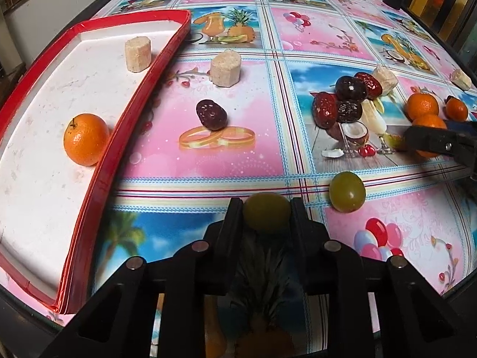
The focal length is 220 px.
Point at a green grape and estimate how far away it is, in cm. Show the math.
Location: (266, 212)
Edge pixels: (264, 231), (269, 192)
Apparent span = √((269 - 264)² + (231 - 192)²) = 39 px
Real span ≈ 2.1 cm
Distance from the camera = focal length · real span / apparent span = 220 · 2.1 / 39 = 11.8 cm
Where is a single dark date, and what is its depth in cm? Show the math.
Location: (211, 114)
Edge pixels: (202, 124), (220, 106)
Apparent span = √((220 - 202)² + (124 - 106)²) = 25 px
Real span ≈ 1.8 cm
Distance from the camera = focal length · real span / apparent span = 220 · 1.8 / 25 = 15.8 cm
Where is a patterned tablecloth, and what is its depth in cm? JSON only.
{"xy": [240, 163], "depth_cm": 14.6}
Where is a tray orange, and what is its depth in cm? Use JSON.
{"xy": [86, 139], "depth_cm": 10.8}
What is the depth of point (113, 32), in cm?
22.0
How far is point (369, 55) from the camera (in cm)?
25.5
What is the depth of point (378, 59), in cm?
25.2
